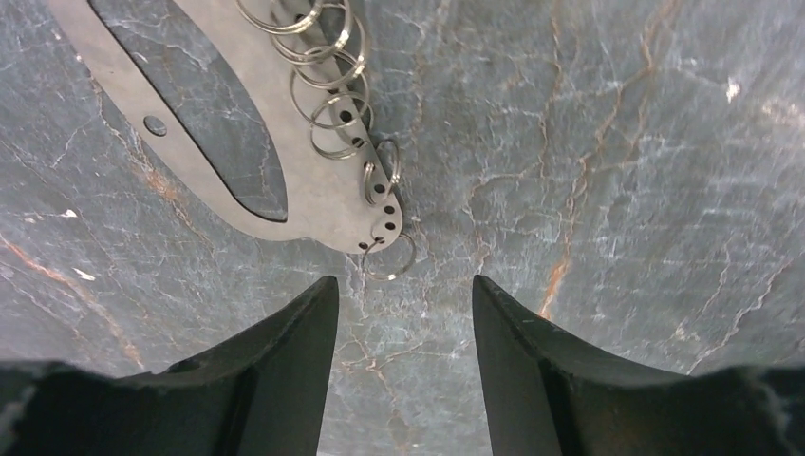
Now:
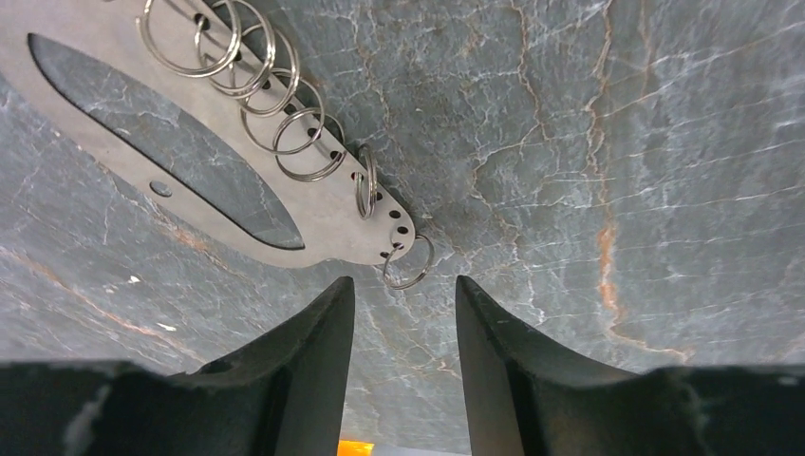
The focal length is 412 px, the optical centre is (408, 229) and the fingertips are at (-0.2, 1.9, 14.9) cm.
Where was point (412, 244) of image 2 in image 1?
[393, 241]
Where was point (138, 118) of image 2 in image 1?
[164, 49]
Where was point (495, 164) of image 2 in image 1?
[492, 187]
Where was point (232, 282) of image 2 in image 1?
[188, 240]
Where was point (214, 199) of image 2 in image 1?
[210, 151]
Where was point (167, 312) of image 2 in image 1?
[93, 258]
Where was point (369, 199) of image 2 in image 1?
[373, 190]
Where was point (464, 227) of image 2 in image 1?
[445, 236]
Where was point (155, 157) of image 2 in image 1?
[164, 92]
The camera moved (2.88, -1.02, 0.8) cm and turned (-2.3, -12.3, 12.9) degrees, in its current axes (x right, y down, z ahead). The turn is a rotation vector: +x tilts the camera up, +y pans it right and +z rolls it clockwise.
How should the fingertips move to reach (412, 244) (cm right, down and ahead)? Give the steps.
In image 1: (393, 241)
Lens distortion: small
With the camera's turn undone = (393, 241) rotated by (2.3, 12.3, -12.9) degrees = (483, 218)
Parallax in x = 483 - 412 = 71 px
Pixels from centre = 483 - 408 = 75 px
Depth = (focal length · move right - pixels from centre · move ahead) / parallax = (412 · 2.88 - 75 · 0.8) / 71 = (1186.56 - 60) / 71 = 1126.56 / 71 = 15.9 cm
Right of the camera = (x - centre x) · depth / focal length = (412 - 408) · 15.9 / 412 = 0.2 cm
Down from the camera = (y - centre y) · depth / focal length = (244 - 229) · 15.9 / 412 = 0.6 cm
From the fingertips = (right, down, depth) - fingertips = (0.2, 0.6, 15.9) - (-0.2, 1.9, 14.9) = (0.4, -1.3, 1.0) cm
Between the fingers? no
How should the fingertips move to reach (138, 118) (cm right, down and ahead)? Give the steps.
In image 1: (164, 49)
Lens distortion: small
With the camera's turn undone = (164, 49) rotated by (2.3, 12.3, -12.9) degrees = (237, 94)
Parallax in x = 237 - 138 = 99 px
Pixels from centre = 237 - 408 = -171 px
Depth = (focal length · move right - pixels from centre · move ahead) / parallax = (412 · 2.88 - (-171) · 0.8) / 99 = (1186.56 - (-136.8)) / 99 = 1323.36 / 99 = 13.4 cm
Right of the camera = (x - centre x) · depth / focal length = (138 - 408) · 13.4 / 412 = -8.8 cm
Down from the camera = (y - centre y) · depth / focal length = (118 - 229) · 13.4 / 412 = -3.6 cm
From the fingertips = (right, down, depth) - fingertips = (-8.8, -3.6, 13.4) - (-0.2, 1.9, 14.9) = (-8.6, -5.5, -1.5) cm
Between the fingers? no
